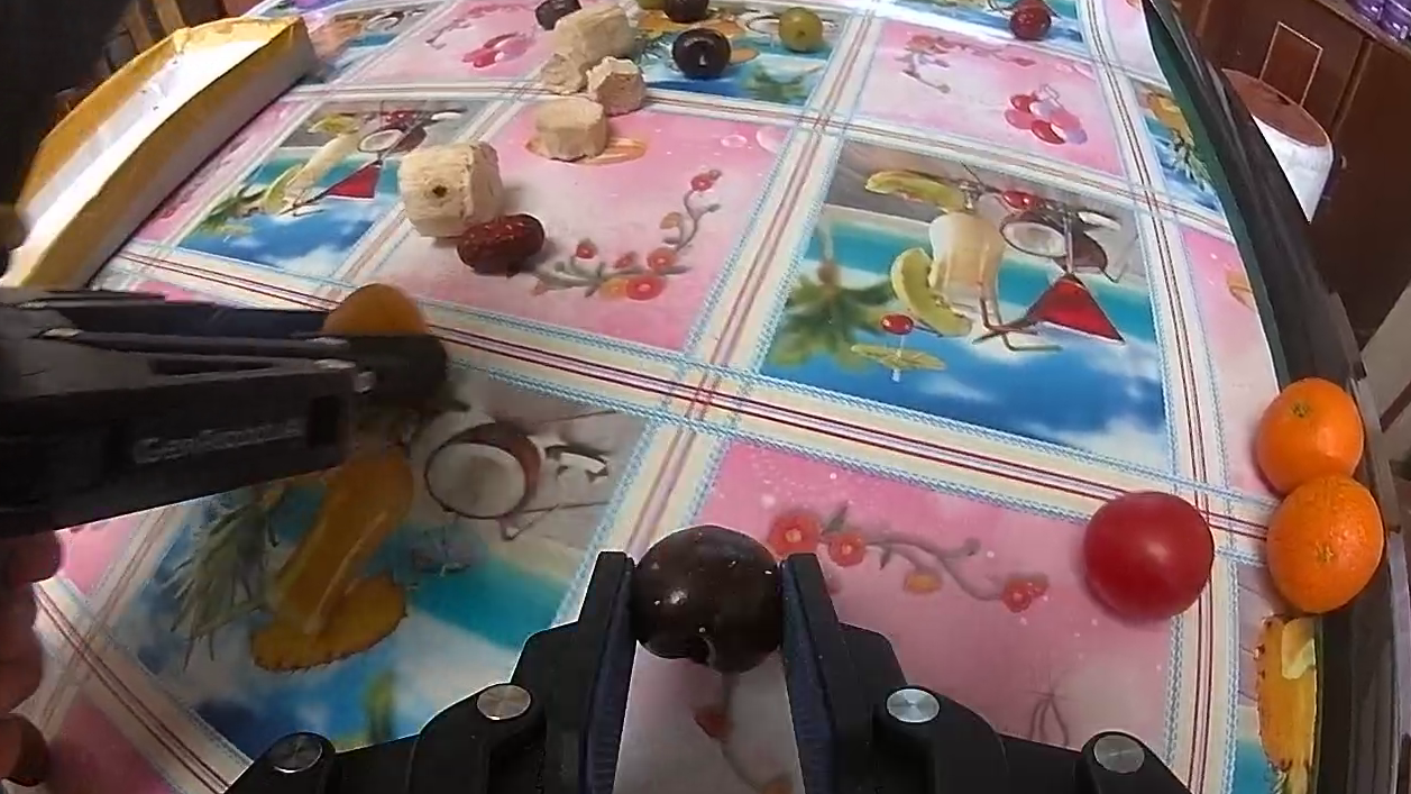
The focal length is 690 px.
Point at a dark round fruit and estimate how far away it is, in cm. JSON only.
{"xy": [706, 599], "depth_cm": 10.6}
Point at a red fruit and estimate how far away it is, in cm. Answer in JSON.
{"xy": [1150, 548], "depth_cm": 12.3}
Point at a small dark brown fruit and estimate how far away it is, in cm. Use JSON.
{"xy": [501, 244], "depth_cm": 21.3}
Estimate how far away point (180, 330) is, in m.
0.144
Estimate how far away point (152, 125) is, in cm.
36.6
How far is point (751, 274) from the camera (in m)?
0.214
